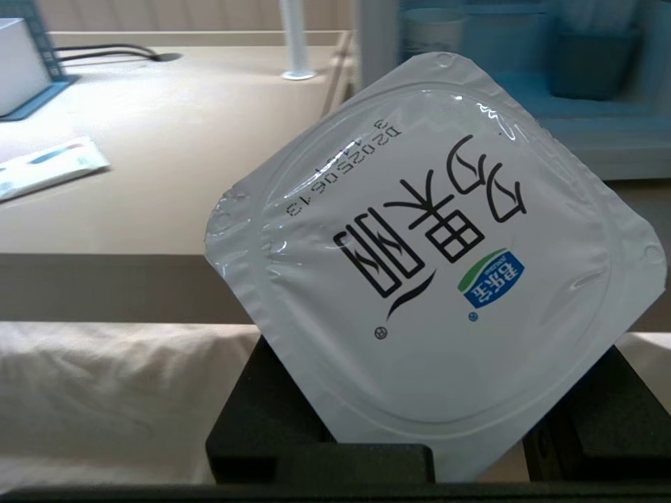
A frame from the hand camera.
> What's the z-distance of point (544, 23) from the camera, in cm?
Approximately 54.4 centimetres.
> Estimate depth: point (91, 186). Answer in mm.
It's roughly 530 millimetres from the lens.
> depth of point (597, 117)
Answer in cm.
Its depth is about 48.2 centimetres.
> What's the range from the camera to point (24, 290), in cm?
Estimated at 47.5 centimetres.
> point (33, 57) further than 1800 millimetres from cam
No.
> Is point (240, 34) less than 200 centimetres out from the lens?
Yes.
